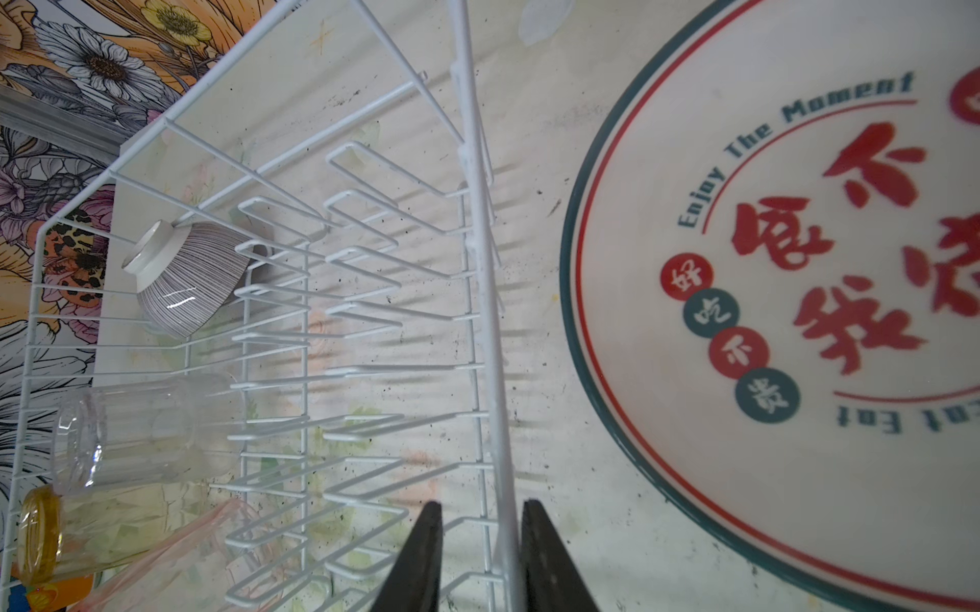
Is it true that the part of the dish rack at <314, 442> is anywhere but the right half of the image? Answer in JSON. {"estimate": "yes"}
For the shortest reach from an image edge to the dish rack at <314, 442>, should the arm enter from the right or left edge? Answer in JSON. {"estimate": "left"}
